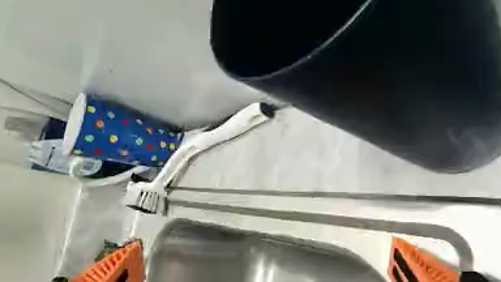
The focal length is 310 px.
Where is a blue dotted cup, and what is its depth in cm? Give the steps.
Pixel: (103, 131)
Edge pixels: (117, 160), (130, 108)
Span in the image = √((130 - 117)² + (160 - 108)²) = 54 px
Physical span ≈ 7.7 cm
Depth = focal length × physical span / span in the image = 310 × 7.7 / 54 = 44.2 cm
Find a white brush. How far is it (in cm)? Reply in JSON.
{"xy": [144, 196], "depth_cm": 44.7}
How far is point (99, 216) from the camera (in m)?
0.555
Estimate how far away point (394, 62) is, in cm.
8.9
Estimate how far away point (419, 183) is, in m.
0.216
